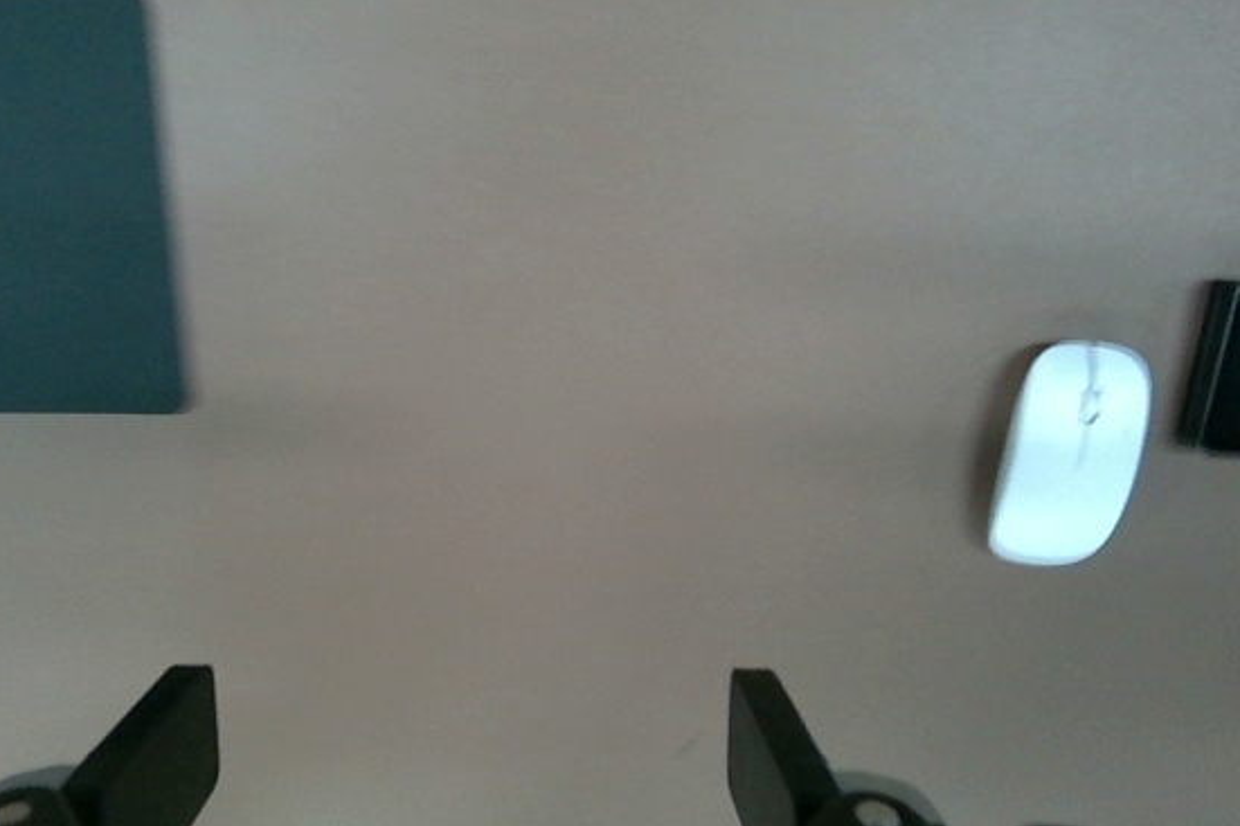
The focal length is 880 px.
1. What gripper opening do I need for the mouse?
0.061 m
